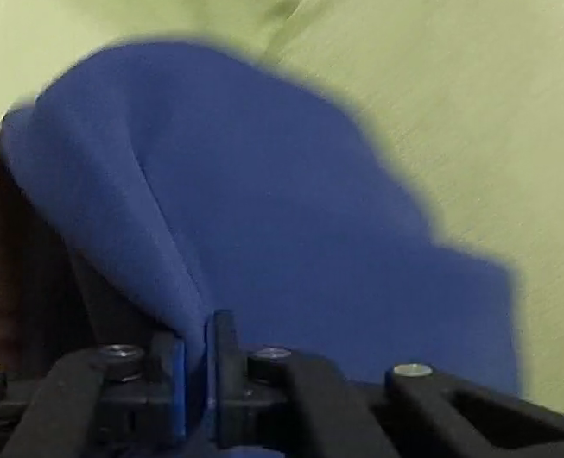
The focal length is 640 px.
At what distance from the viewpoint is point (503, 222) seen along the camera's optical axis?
1.807 feet

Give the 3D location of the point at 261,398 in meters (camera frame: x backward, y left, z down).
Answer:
(-0.098, 0.003, 0.027)

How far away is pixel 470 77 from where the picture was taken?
0.627 m

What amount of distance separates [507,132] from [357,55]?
0.221 meters

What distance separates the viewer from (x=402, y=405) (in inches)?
3.46

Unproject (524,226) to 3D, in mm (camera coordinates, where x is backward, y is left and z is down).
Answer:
(-540, -215, 1)

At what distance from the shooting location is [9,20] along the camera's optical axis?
0.465 meters

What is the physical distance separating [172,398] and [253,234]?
0.480 feet

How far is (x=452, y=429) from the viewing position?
0.250 feet

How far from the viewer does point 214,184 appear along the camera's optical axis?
238 millimetres

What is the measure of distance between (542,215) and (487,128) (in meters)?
0.109

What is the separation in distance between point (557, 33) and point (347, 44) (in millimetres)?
254

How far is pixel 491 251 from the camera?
0.545 metres

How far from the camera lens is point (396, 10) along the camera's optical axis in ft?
2.353

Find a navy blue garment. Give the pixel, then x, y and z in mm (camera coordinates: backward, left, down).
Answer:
[259, 190], at (-247, 9, -15)
